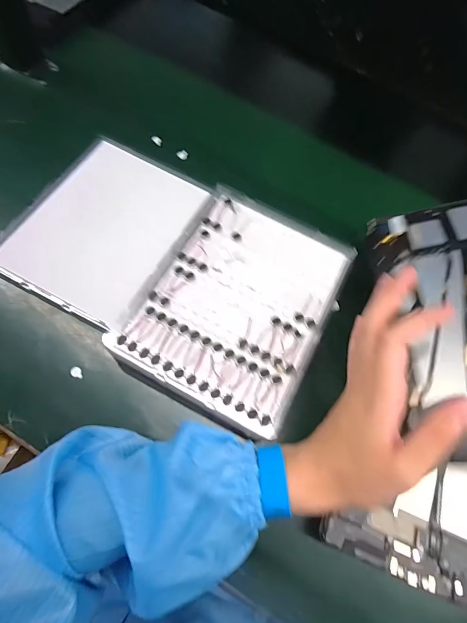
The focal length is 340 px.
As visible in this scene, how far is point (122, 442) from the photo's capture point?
0.282m

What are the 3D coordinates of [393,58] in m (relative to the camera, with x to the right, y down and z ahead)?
(0.260, -0.410, 0.545)

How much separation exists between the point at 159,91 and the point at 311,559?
623mm

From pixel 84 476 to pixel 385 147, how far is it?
69.1cm

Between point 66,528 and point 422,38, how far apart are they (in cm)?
74.9

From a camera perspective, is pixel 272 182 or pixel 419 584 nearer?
pixel 419 584

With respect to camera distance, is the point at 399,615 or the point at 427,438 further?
the point at 399,615

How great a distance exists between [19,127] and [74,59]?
137mm

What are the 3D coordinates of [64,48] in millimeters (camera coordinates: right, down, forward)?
(-241, -376, 479)

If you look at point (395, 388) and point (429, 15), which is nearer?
point (395, 388)

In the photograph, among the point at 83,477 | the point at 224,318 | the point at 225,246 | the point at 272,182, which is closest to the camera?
the point at 83,477

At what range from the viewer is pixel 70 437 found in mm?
271

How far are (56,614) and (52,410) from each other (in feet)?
0.481

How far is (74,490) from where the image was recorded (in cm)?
24.6

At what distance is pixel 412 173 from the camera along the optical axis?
622 mm

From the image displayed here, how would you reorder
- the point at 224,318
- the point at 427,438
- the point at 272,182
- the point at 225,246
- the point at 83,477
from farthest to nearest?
the point at 272,182
the point at 225,246
the point at 224,318
the point at 83,477
the point at 427,438

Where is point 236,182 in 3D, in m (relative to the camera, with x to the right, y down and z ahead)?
(0.005, -0.198, 0.516)

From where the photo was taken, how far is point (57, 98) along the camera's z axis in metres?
0.460

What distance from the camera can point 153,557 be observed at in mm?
204

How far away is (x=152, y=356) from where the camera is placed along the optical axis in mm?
302

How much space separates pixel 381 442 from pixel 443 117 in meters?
0.588

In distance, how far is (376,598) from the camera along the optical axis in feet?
0.897

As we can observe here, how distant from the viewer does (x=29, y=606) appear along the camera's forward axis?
0.206m
